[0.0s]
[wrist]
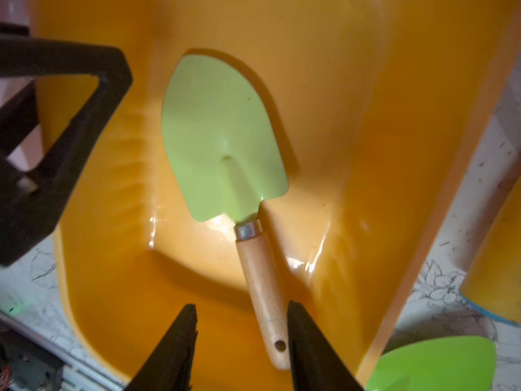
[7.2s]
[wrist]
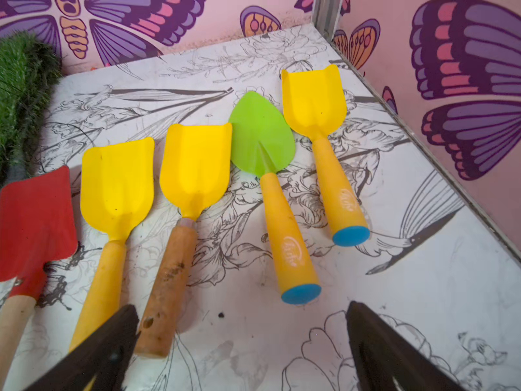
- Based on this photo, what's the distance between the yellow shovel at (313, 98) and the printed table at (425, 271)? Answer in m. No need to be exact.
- 0.19 metres
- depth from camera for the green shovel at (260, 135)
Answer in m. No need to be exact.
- 0.24 metres
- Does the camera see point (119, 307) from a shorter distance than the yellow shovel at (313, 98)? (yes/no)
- yes
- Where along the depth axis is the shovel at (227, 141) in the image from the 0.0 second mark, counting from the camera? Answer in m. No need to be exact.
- 0.14 metres
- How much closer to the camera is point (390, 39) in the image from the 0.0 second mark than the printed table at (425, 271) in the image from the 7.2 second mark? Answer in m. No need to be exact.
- 0.06 metres
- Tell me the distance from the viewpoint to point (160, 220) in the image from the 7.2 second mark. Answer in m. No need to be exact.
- 0.20 metres
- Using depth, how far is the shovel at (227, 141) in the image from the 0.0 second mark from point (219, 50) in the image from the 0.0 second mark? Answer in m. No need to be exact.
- 0.05 metres
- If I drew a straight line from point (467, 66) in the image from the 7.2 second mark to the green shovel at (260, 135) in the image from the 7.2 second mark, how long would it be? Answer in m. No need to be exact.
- 0.21 metres
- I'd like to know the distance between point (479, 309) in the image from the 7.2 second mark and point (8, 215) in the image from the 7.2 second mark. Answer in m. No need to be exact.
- 0.38 metres
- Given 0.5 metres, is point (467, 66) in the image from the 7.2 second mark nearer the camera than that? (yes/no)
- yes
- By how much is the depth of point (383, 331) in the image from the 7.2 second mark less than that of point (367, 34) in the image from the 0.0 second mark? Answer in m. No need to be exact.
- 0.04 metres
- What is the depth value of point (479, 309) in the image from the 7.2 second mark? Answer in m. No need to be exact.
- 0.16 metres
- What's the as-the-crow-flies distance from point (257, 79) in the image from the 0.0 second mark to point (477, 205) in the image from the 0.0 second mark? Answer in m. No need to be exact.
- 0.15 metres
